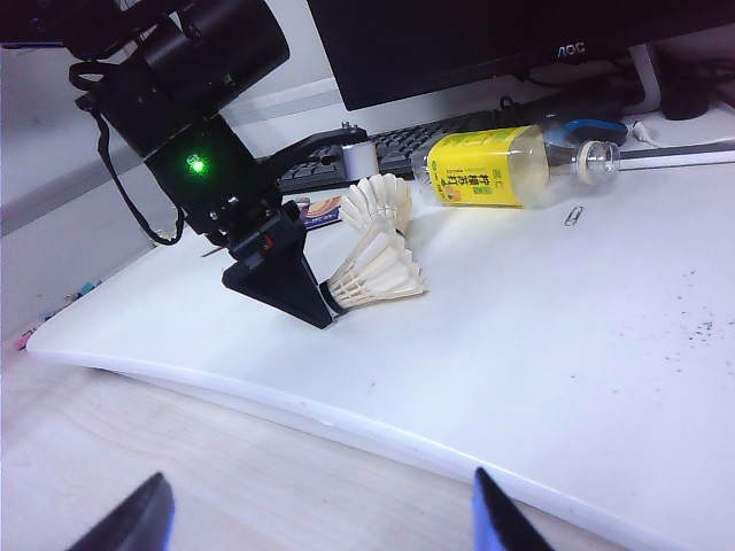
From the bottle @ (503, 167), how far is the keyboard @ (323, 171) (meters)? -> I'd say 0.288 m.
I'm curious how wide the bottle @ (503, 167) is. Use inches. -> It's about 2.4 in across.
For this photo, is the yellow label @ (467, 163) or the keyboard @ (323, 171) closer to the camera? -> The nearer one is the yellow label.
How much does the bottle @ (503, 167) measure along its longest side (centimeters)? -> I'd say 17.6 cm.
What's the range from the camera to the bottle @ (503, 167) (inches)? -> Roughly 16.2 in.
